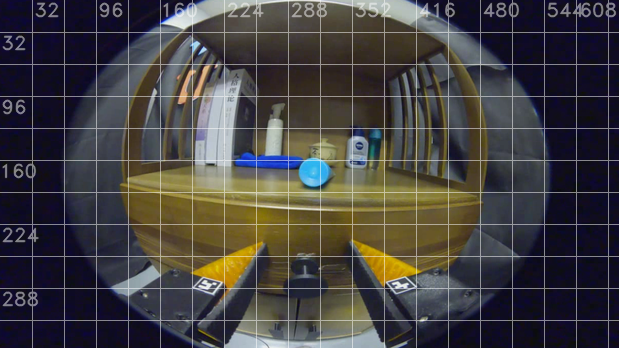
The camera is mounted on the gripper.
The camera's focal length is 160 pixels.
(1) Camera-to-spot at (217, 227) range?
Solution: ~12.6 centimetres
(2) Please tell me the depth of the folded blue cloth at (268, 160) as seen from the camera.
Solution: ~34.4 centimetres
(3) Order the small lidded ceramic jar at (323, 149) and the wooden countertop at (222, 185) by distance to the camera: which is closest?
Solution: the wooden countertop
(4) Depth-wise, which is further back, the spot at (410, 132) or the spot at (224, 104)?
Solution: the spot at (410, 132)
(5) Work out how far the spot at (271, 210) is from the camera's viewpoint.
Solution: ~12.6 centimetres
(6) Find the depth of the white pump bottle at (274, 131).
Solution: ~43.1 centimetres
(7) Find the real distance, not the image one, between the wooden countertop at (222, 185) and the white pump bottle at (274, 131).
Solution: ~31.8 centimetres
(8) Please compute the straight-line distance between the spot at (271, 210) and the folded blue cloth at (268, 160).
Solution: ~23.4 centimetres
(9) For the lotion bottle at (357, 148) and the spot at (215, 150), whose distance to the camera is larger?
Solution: the lotion bottle at (357, 148)
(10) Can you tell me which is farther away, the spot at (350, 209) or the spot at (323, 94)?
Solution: the spot at (323, 94)
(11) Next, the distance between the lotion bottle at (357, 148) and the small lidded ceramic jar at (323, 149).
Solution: ~10.8 centimetres
